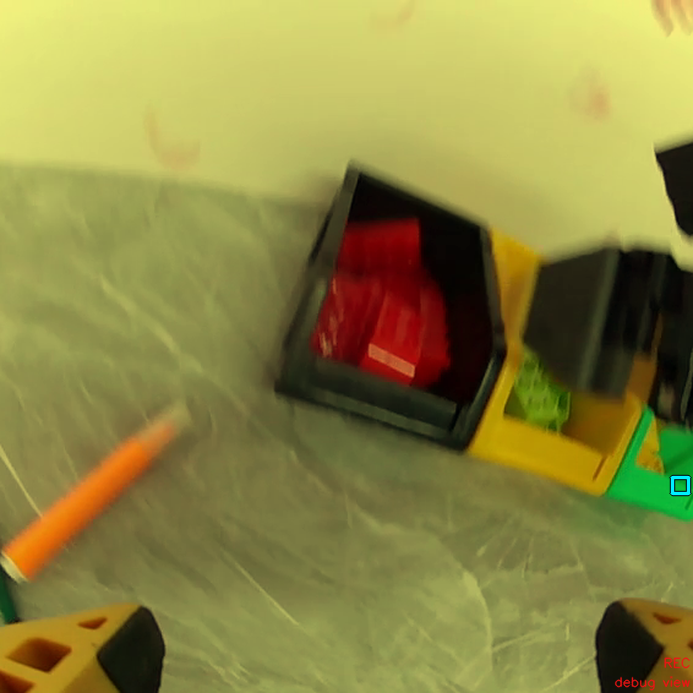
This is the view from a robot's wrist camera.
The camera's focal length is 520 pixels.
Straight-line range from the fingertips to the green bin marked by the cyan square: 37.0cm.
